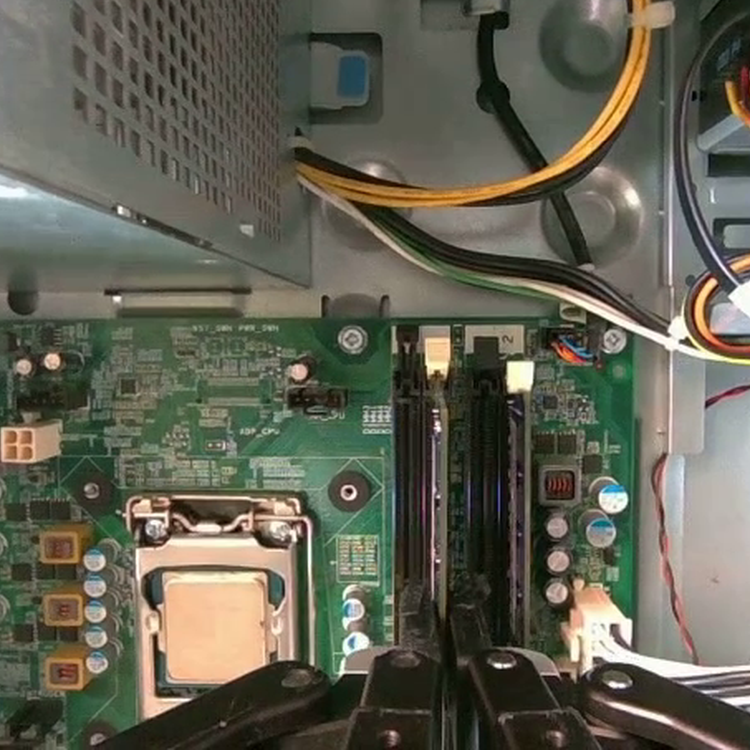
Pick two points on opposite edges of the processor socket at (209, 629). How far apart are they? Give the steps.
Physical size ≈ 3.1 cm
Edge pixels: (161, 629), (270, 629)
Size in the image = 270 − 161 = 109 px
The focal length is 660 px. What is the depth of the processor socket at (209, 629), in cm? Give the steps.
Depth = focal length × physical size / size in the image = 660 × 3.1 / 109 = 18.8 cm
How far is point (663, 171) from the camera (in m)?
0.189
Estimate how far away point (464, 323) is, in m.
0.181
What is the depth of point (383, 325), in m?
0.185
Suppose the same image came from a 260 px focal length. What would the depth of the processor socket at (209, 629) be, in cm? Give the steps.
Depth = focal length × physical size / size in the image = 260 × 3.1 / 109 = 7.4 cm
